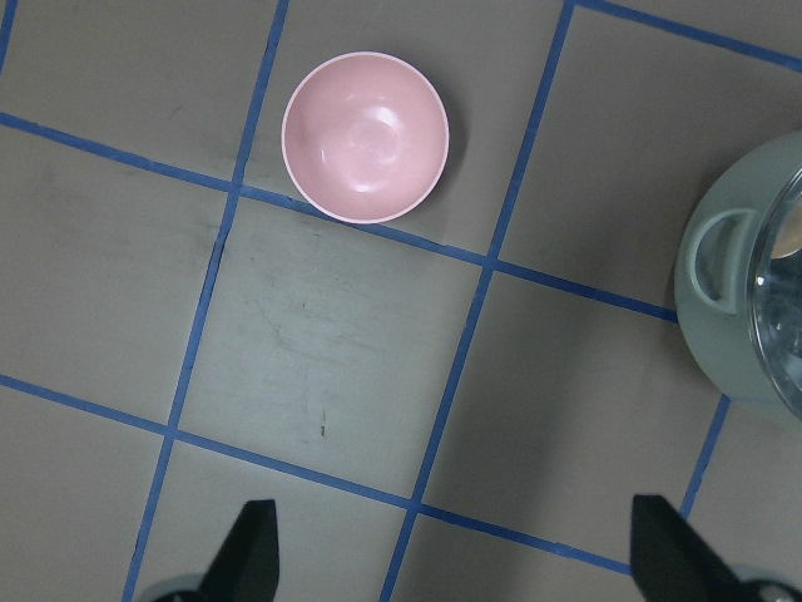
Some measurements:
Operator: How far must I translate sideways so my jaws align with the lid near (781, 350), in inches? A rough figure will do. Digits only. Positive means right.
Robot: 10
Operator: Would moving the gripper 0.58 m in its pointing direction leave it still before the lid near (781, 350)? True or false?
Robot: False.
